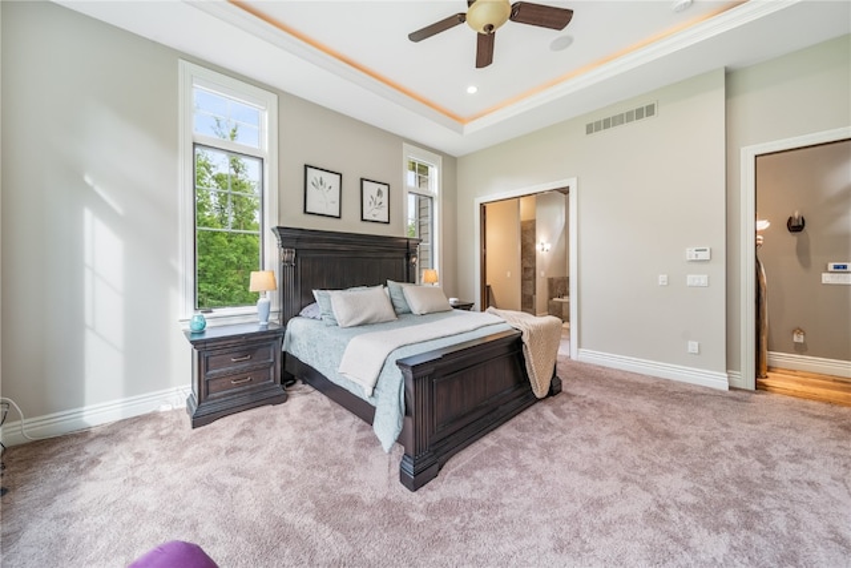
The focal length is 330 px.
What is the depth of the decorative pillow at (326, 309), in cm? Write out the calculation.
Edges: (321, 289), (327, 325)
Real size ≈ 35.3 cm
Apparent size = √((327 - 321)² + (325 - 289)²) = 36 px
Distance = focal length × real size / apparent size = 330 × 35.3 / 36 = 323.6 cm
